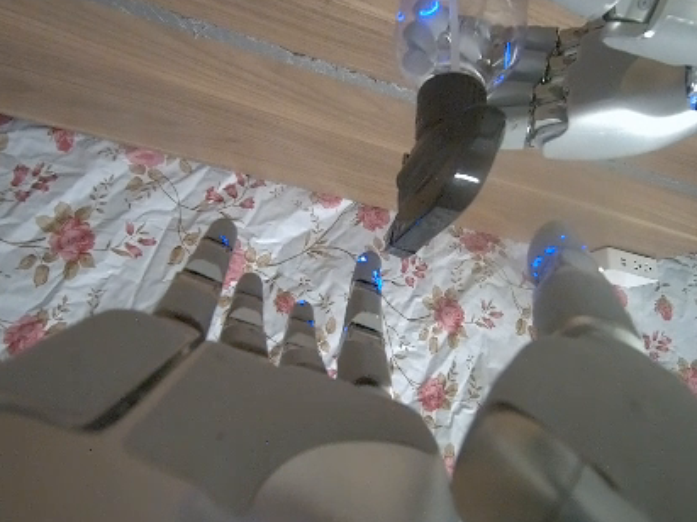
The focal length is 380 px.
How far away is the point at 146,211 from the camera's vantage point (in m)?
0.569

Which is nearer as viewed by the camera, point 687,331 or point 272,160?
point 272,160

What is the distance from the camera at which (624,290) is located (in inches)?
31.99

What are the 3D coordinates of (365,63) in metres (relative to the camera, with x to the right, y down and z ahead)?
(0.018, -0.183, 0.390)

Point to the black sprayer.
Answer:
[445,155]

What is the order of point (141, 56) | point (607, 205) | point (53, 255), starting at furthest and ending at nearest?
point (607, 205)
point (53, 255)
point (141, 56)

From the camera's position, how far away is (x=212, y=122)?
0.505m

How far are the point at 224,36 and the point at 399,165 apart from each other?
0.881 feet

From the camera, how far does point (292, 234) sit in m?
0.628

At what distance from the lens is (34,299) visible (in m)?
0.505

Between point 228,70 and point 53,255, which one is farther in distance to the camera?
point 53,255

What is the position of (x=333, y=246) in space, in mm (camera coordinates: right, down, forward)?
(-25, -21, 637)

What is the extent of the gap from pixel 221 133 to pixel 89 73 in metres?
0.149

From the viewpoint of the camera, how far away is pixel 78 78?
45.6 cm

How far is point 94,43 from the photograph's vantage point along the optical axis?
403 millimetres

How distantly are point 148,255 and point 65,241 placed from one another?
0.104 meters

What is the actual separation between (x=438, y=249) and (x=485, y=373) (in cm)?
21.4

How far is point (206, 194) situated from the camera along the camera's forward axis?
0.599 metres
